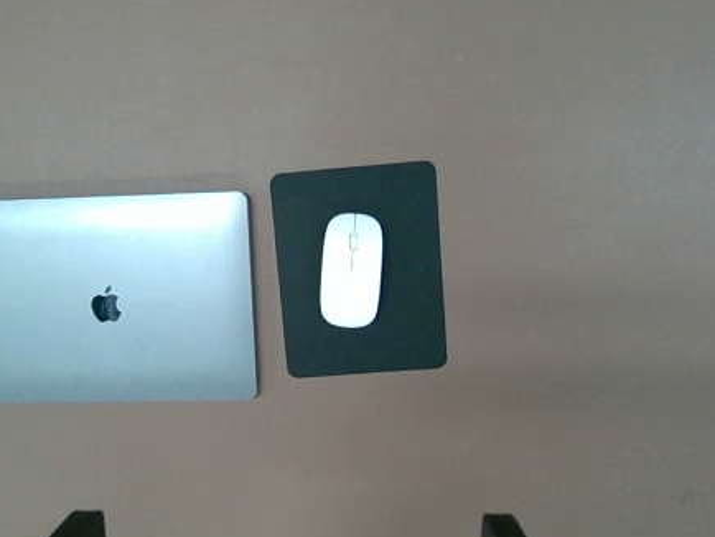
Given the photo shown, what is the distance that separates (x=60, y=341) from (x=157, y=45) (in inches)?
12.36

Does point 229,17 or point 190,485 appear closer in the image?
point 229,17

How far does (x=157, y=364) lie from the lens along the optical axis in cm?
64.6

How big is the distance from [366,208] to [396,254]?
54mm

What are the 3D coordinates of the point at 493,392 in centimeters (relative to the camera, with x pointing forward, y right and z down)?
(65.6, 13.9, 12.8)

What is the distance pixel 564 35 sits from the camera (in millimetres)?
625

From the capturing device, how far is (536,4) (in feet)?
2.042

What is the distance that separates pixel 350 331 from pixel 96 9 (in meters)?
0.402

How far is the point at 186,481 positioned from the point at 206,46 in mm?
446

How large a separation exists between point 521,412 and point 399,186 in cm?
26.3

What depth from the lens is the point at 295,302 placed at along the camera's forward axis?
0.647 meters

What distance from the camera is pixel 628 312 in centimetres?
64.9

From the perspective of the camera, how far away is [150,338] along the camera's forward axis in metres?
0.643

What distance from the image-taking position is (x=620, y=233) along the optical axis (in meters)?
0.642

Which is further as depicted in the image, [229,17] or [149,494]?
[149,494]

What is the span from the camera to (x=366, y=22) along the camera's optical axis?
623 millimetres

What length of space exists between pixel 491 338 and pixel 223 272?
0.915 ft

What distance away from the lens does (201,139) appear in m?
0.632

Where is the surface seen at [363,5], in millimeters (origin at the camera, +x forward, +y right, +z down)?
(622, 5, -250)

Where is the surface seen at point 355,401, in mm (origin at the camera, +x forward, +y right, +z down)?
(656, -3, 138)
